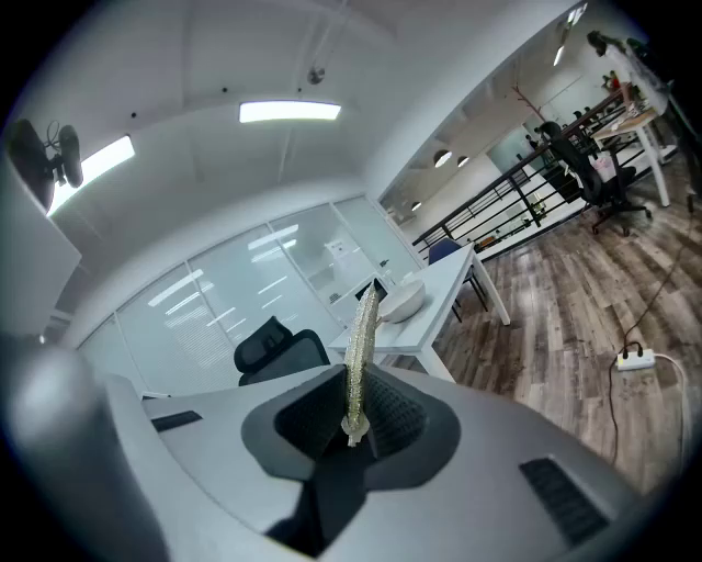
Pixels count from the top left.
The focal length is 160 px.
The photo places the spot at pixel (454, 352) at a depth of 4.2 feet.
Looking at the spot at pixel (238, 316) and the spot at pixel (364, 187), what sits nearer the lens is the spot at pixel (238, 316).
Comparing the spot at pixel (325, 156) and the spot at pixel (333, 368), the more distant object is the spot at pixel (325, 156).
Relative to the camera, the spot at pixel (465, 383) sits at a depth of 3.0 feet.
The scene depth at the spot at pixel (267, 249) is 6.3 feet.
